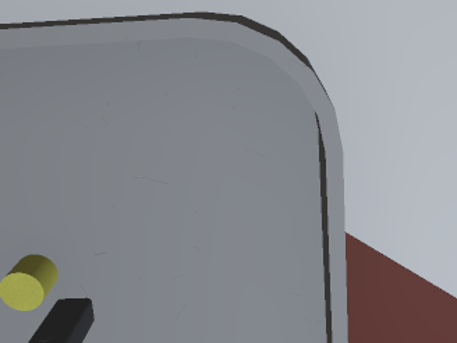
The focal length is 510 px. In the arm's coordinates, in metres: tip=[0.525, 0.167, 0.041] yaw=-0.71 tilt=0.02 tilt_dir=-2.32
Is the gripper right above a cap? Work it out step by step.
Cap: pixel (28, 282)
Spot straight below the gripper: (278, 187)
Offset right in the image ≈ -0.103 m
Offset up in the image ≈ -0.032 m
Image right, in the arm's axes = (cos(yaw), sin(yaw)) = (cos(-0.71), sin(-0.71)) = (0.758, -0.652)
Image up, in the arm's axes = (-sin(yaw), cos(yaw)) = (0.652, 0.758)
Move = offset right · image right + offset up · image up = -0.103 · (0.758, -0.652) + (-0.032) · (0.652, 0.758) = (-0.099, 0.043) m
Goal = tip + move = (0.525, 0.167) + (-0.099, 0.043) = (0.426, 0.210) m
Distance to move = √((-0.099)² + 0.043²) = 0.108 m
Lined up (within 0.02 m)? 0.108 ≥ 0.02, so no
